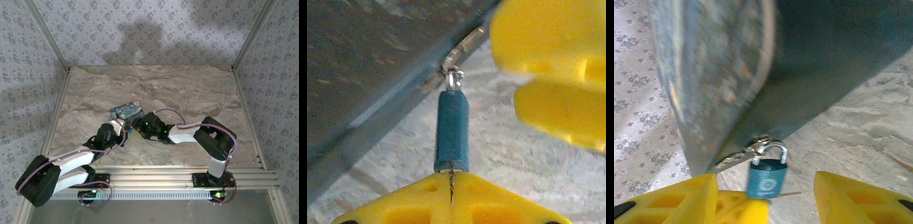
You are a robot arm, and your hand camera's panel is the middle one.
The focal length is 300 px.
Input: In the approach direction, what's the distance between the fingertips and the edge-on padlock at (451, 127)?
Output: ~15 millimetres
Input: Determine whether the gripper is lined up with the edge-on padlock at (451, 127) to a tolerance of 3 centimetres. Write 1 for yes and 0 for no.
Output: 1
